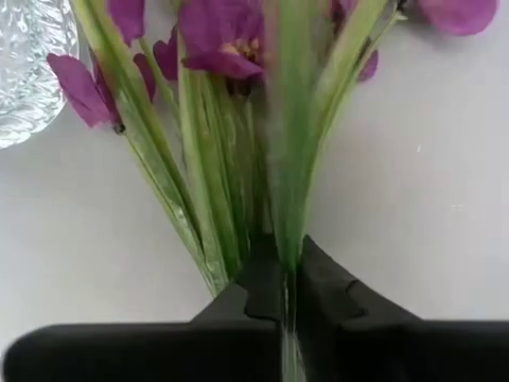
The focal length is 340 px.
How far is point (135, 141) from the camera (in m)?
0.100
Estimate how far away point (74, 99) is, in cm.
9.6
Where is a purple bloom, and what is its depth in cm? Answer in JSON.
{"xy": [220, 22], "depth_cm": 9.3}
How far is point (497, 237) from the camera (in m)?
0.110
